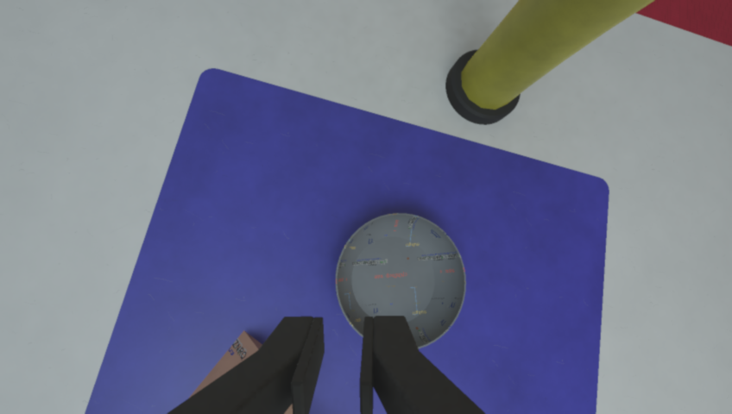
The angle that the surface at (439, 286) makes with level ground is 41 deg.
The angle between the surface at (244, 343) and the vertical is 35 deg.
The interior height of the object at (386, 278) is 32 mm.
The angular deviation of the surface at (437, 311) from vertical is 42 deg.
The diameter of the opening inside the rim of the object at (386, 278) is 129 mm.
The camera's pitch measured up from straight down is 15 deg.
